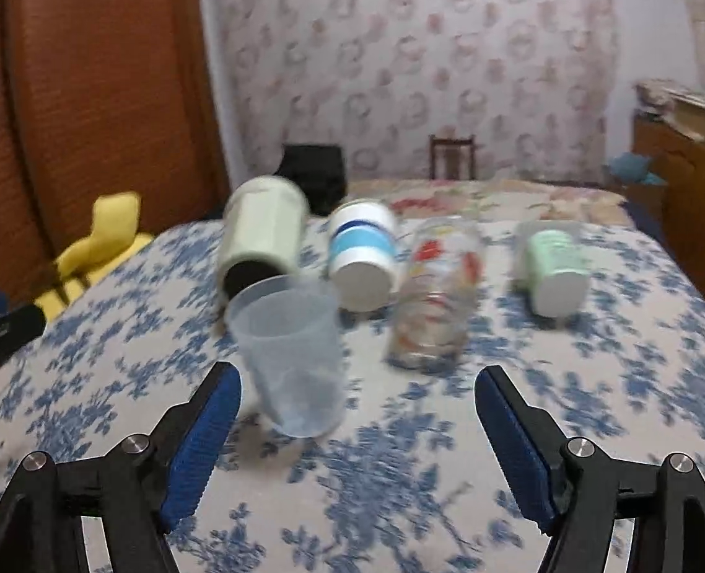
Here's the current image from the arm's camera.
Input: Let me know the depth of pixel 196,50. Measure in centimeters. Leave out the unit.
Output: 116.6
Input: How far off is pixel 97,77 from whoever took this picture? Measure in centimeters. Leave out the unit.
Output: 75.9
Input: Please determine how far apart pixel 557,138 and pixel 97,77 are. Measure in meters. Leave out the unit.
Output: 2.095
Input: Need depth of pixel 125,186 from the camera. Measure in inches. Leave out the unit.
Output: 37.2
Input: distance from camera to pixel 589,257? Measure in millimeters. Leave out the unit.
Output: 341
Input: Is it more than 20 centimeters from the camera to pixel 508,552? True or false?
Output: false
